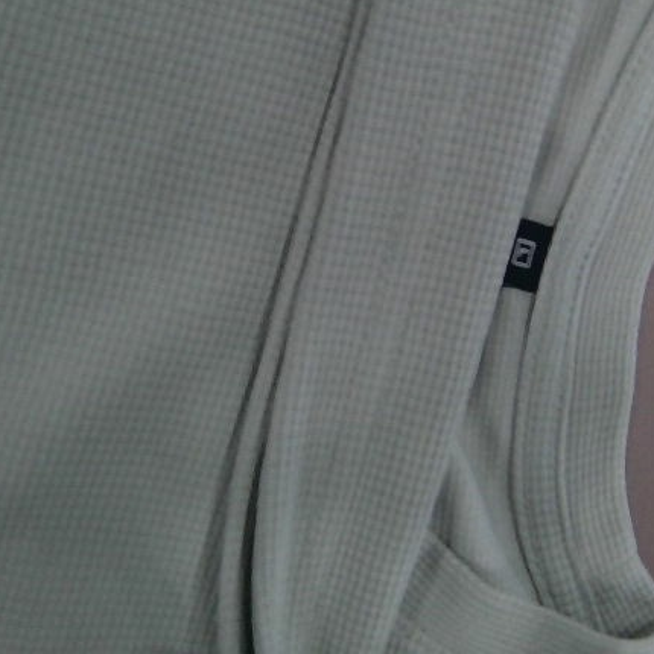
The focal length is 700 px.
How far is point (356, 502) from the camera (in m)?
0.15
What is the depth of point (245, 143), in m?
0.13
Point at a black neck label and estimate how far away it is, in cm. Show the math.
Position in the image: (534, 236)
Edges: (518, 287), (538, 222)
Apparent size = sqrt((538 - 518)^2 + (287 - 222)^2) = 68 px
Real size: about 1.4 cm
Distance = focal length * real size / apparent size = 700 * 1.4 / 68 = 14.4 cm
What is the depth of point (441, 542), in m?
0.15
